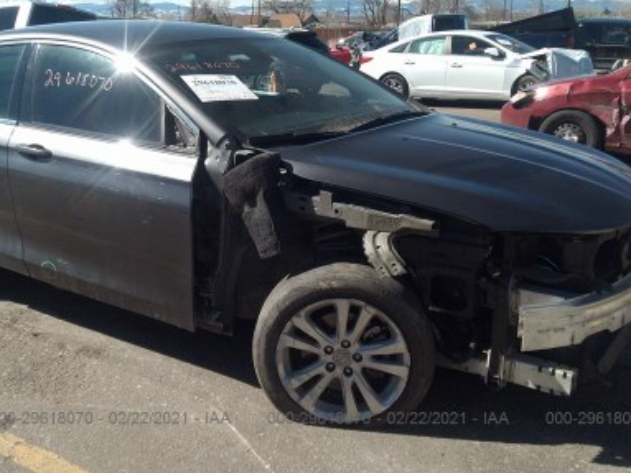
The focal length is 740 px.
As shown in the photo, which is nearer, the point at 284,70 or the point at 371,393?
the point at 371,393

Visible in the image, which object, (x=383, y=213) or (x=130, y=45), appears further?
(x=130, y=45)

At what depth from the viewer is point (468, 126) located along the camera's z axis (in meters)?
4.02

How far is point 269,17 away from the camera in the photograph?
6534cm

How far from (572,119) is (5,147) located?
6.67 m

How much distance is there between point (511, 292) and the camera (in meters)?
2.86

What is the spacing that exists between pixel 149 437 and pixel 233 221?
96cm

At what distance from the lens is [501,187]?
2987mm

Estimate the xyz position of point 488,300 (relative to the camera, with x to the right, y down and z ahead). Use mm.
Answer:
(655, 244, 2910)

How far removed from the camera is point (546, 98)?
8.76 metres

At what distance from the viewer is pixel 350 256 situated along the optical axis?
10.4ft

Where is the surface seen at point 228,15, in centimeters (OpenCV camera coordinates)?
(-794, -2004, 6672)

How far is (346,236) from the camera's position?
3154 millimetres

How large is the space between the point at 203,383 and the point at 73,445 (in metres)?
0.72

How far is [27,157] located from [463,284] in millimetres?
2256

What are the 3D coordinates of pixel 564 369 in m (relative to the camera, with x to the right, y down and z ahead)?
(0.92, 0.49, 2.86)

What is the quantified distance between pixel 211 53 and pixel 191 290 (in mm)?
1313

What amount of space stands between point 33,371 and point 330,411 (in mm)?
1507

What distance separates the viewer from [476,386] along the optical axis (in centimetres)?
354

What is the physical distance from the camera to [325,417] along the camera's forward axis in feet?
10.4

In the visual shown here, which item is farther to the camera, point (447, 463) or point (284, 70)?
point (284, 70)
